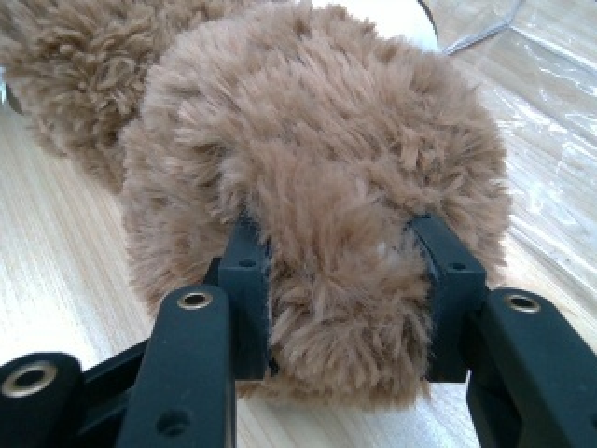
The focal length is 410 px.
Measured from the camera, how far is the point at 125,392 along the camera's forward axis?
6.8cm

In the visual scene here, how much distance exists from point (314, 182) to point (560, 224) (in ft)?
0.616

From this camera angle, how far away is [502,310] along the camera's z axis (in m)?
0.070

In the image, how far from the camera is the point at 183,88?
0.105 metres

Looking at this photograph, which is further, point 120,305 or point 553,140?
point 553,140

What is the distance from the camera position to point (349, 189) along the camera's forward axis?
0.088 meters

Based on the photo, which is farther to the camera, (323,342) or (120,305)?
(120,305)

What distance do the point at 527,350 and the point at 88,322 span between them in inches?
6.54

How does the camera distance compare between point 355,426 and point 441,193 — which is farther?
point 355,426

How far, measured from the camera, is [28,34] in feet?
0.546

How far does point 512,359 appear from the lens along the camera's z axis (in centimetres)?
6.1

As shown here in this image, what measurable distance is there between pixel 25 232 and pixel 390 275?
18.9 cm

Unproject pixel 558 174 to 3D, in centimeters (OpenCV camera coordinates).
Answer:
(15.5, -2.9, 23.8)

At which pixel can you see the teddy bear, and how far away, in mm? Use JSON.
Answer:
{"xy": [318, 168], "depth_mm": 89}

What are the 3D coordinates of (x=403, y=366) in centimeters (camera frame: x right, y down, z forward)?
(2.1, 2.9, 8.2)

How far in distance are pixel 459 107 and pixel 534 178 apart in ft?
0.539

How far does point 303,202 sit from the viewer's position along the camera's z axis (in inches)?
3.37

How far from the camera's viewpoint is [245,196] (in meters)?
0.091
